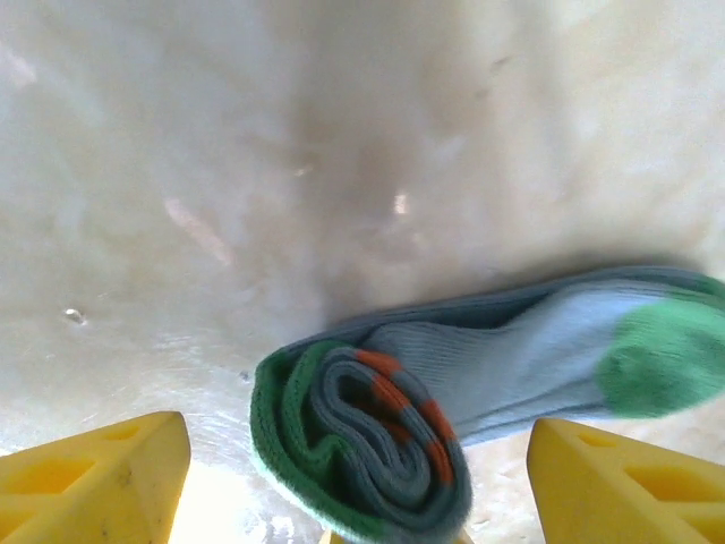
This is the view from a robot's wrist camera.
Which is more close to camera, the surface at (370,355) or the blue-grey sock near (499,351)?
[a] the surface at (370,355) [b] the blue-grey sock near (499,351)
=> [a]
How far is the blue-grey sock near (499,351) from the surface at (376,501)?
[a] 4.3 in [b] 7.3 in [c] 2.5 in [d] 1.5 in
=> [c]
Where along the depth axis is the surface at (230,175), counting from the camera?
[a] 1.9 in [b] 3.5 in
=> [b]
